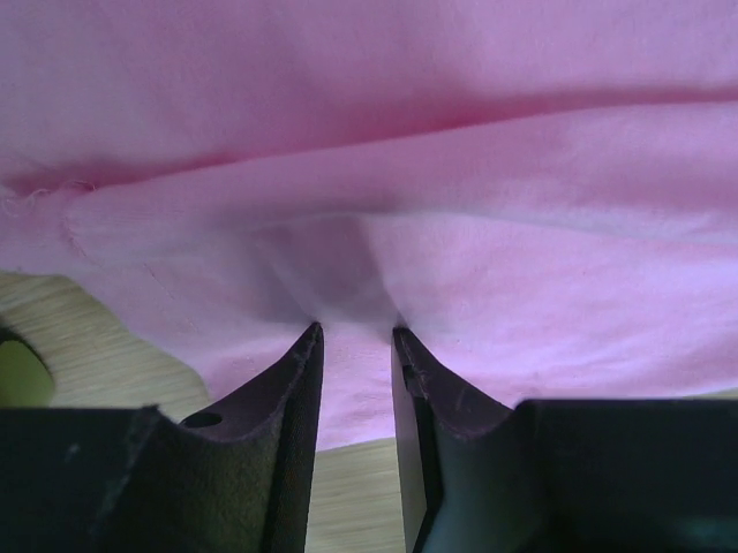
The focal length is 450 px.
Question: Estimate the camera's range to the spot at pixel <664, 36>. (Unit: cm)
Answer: ~9.4 cm

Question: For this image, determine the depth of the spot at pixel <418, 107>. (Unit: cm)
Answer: ~10.5 cm

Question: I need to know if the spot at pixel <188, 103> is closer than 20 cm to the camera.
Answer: yep

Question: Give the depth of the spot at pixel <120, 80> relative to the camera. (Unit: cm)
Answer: ~10.0 cm

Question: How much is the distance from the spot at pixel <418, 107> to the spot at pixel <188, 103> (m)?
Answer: ~0.053 m

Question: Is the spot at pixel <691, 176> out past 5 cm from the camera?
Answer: yep

